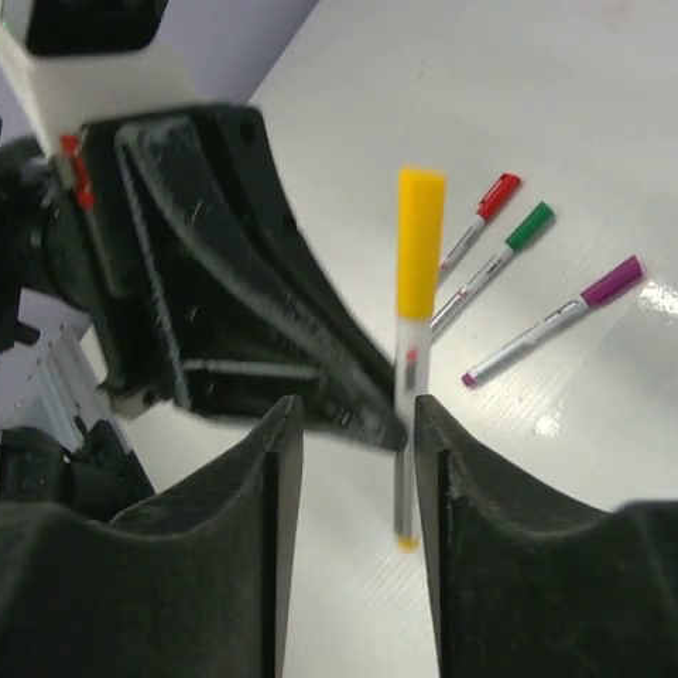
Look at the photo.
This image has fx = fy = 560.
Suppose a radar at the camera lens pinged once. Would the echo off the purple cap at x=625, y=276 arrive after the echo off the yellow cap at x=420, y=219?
yes

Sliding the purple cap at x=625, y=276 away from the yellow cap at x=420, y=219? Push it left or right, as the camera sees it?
right

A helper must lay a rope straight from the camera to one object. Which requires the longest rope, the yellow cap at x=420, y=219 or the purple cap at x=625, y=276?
the purple cap

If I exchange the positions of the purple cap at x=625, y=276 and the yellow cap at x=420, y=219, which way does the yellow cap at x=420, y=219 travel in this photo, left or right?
right

